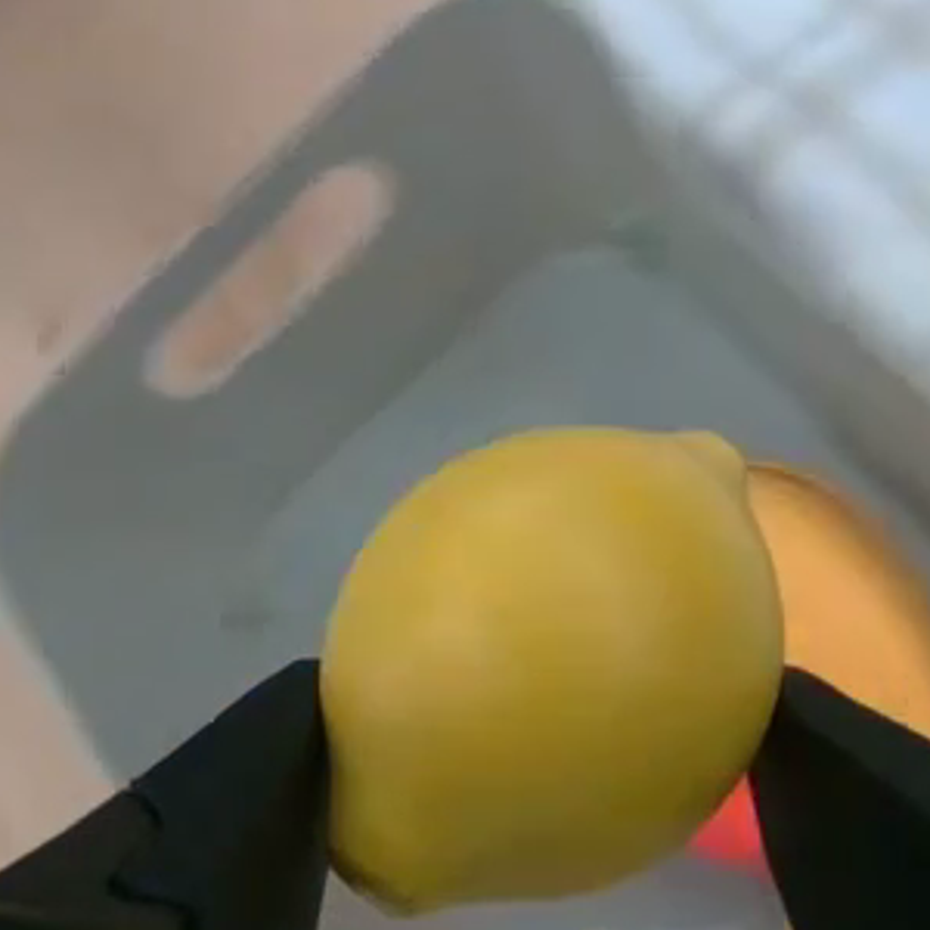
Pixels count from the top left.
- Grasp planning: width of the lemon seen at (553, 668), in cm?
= 3.7
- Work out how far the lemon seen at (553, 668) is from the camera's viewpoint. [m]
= 0.073
